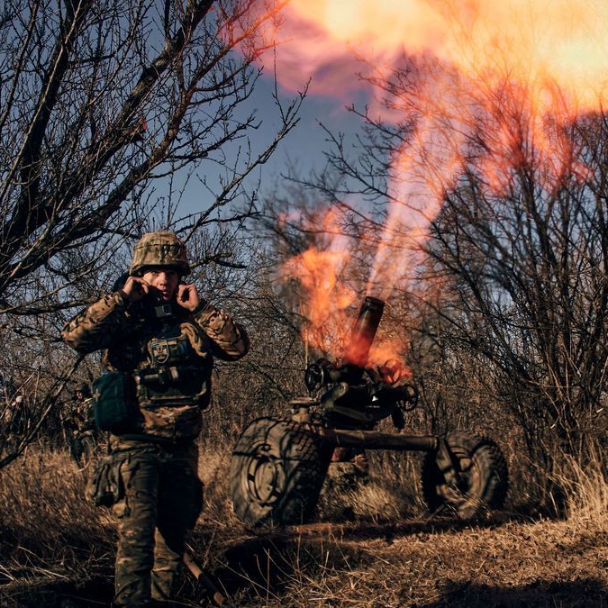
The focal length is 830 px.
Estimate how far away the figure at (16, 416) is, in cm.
669.5
